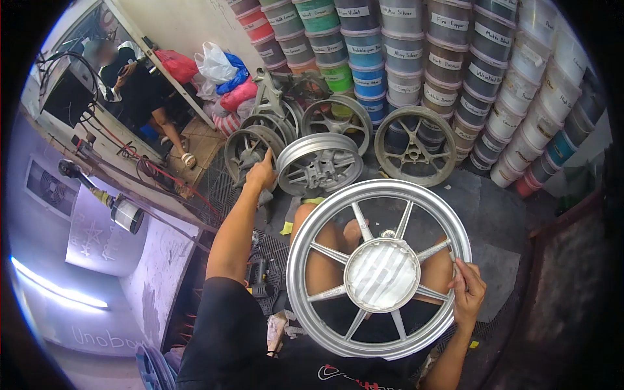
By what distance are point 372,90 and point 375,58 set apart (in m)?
0.185

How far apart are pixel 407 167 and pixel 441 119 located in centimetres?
40.5

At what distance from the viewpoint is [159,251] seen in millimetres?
837

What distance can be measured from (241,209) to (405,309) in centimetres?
41.7

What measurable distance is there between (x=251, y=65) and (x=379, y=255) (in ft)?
3.753

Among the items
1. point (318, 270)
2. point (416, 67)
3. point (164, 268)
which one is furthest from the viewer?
point (164, 268)

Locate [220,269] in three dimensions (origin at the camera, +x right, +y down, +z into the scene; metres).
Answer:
(-0.157, 0.131, 0.295)

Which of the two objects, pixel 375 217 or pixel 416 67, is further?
pixel 375 217

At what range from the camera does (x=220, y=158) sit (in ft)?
4.598

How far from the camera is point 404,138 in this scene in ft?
2.895

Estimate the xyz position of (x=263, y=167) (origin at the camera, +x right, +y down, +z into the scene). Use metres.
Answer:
(-0.137, -0.067, 0.532)

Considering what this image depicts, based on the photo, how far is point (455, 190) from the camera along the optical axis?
0.822 metres

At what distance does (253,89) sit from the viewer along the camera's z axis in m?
1.154

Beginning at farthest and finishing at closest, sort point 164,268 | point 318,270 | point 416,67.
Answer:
point 164,268 → point 416,67 → point 318,270

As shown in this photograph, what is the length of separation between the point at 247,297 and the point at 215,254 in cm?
9.4

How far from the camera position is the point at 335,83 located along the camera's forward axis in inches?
32.50

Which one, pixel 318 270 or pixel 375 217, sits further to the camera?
pixel 375 217

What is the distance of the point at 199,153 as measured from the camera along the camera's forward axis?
5.110ft

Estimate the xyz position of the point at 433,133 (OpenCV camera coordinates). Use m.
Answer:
(0.574, -0.279, 0.800)

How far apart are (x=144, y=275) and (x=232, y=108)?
49.63 inches

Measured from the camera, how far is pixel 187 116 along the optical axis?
1.879m

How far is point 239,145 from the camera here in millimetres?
1074
